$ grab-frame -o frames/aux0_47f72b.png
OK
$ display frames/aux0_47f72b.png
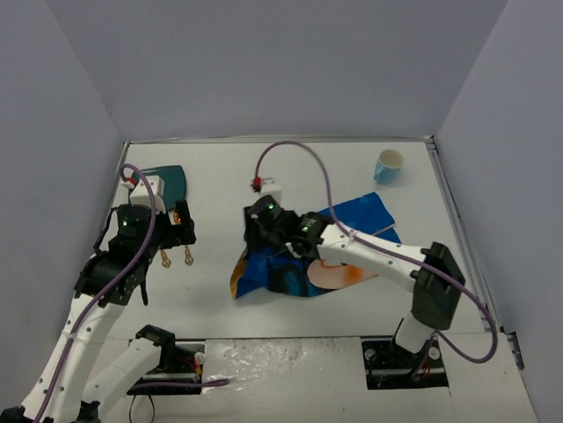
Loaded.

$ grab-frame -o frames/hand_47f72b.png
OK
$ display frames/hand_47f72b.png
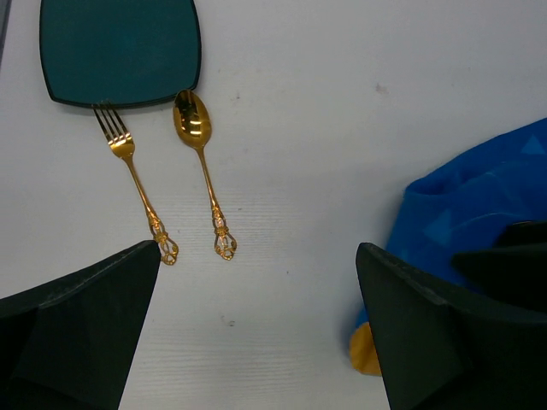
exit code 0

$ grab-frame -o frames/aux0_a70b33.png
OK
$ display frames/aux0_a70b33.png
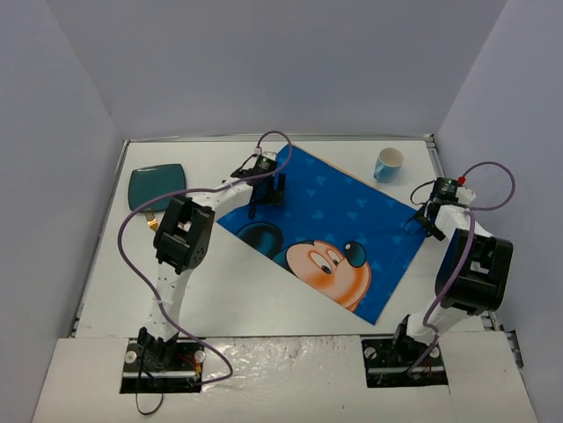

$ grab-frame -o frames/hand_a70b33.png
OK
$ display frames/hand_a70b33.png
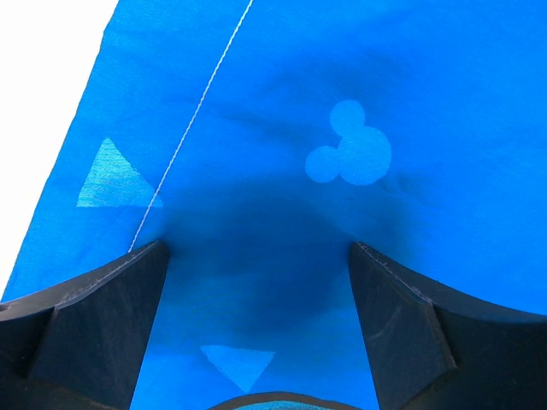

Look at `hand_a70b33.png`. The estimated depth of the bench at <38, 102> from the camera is 13.0cm.
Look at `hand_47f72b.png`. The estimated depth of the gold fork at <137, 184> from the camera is 38.6cm.
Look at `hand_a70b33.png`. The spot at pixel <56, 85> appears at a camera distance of 12.9cm.
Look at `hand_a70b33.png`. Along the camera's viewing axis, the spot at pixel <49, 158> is 13.5cm out.
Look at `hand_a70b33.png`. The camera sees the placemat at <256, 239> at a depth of 14.5cm.
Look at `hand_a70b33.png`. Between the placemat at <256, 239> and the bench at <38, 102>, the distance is 10.3cm.
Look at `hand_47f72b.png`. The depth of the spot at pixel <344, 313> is 38.4cm.
